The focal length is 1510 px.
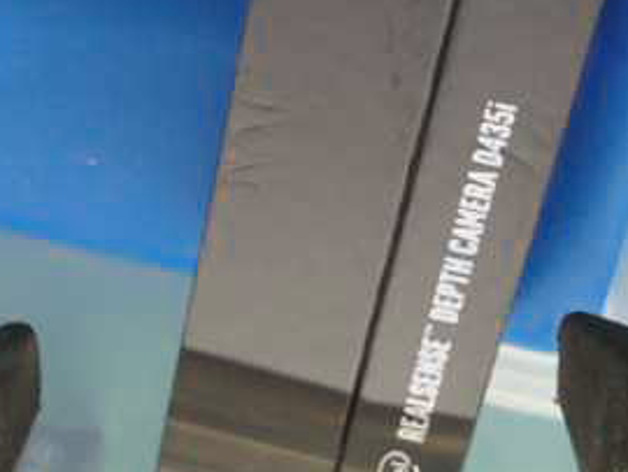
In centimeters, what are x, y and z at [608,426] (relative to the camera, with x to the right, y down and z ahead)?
(2.8, 1.8, 14.4)

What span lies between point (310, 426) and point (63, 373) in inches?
5.36

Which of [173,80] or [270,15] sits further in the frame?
[173,80]

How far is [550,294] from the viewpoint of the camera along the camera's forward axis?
33.3 centimetres

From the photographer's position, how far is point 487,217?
0.791ft

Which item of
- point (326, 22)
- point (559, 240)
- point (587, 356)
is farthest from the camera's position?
point (559, 240)

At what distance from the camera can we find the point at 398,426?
255mm

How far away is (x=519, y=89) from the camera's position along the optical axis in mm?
233

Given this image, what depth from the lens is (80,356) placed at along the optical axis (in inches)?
14.85

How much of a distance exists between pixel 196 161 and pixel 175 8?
0.034m

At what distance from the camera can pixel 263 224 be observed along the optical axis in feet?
0.809

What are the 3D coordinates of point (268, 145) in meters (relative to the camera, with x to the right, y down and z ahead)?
(-0.007, -0.014, 0.242)

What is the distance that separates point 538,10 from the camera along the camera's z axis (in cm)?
22.9

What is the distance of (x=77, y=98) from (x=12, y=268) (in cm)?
5.9

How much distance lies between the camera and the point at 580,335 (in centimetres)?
15.2

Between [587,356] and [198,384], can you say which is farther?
[198,384]

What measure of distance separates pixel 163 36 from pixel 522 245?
0.387ft

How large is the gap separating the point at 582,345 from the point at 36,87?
0.210 meters

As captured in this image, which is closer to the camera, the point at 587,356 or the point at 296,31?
the point at 587,356

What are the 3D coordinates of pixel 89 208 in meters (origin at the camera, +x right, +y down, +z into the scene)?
(-0.051, -0.006, 0.345)

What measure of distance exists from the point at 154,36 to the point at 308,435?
0.363 ft

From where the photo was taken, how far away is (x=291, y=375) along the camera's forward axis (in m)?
0.255

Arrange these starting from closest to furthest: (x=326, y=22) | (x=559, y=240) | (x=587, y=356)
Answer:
(x=587, y=356) < (x=326, y=22) < (x=559, y=240)
